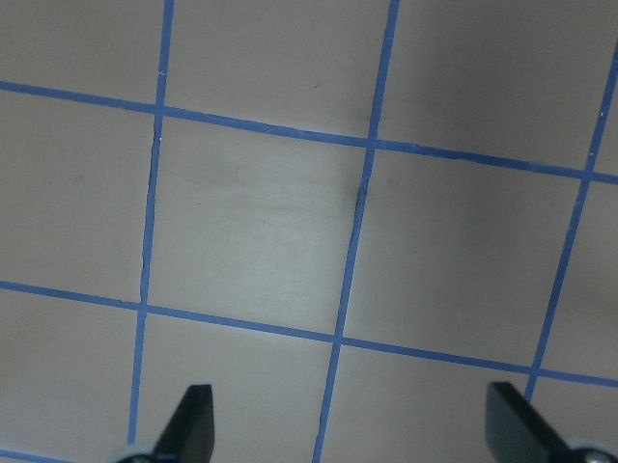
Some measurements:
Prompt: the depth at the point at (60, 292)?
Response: 549 millimetres

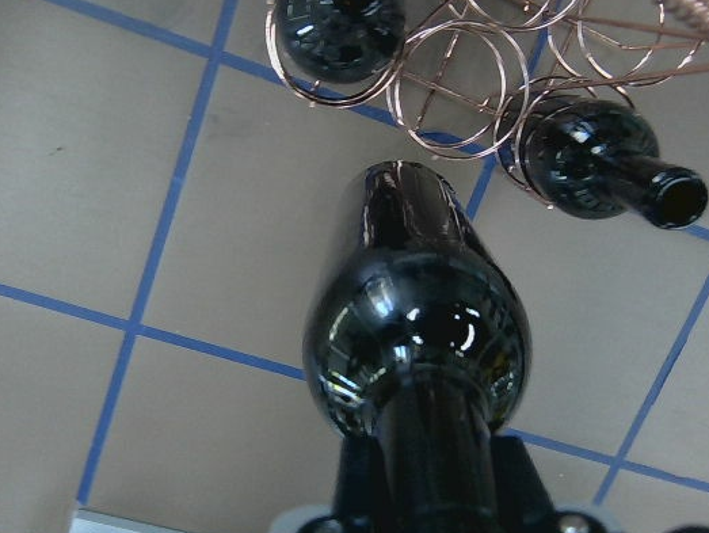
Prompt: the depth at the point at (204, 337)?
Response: 557 millimetres

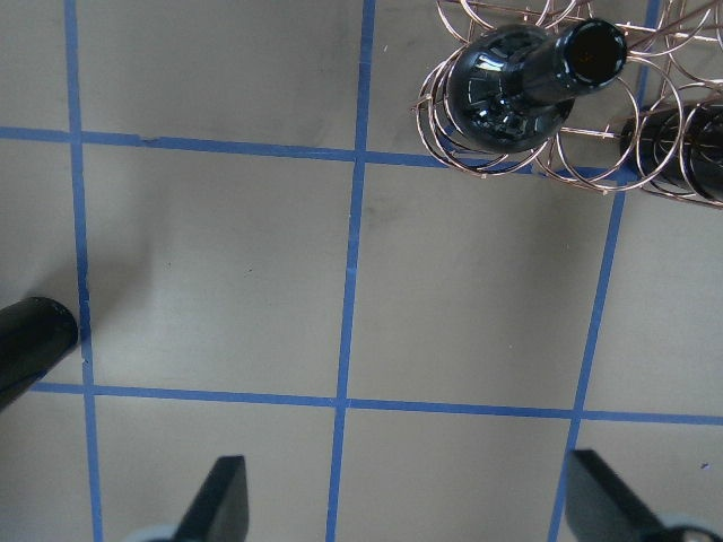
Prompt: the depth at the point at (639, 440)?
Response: 537 millimetres

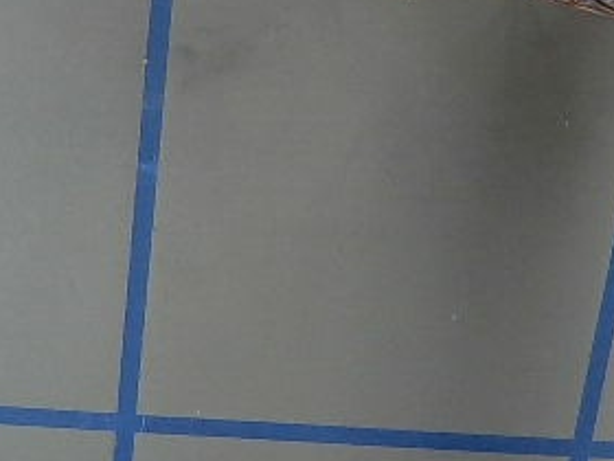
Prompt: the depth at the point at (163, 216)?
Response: 489 millimetres

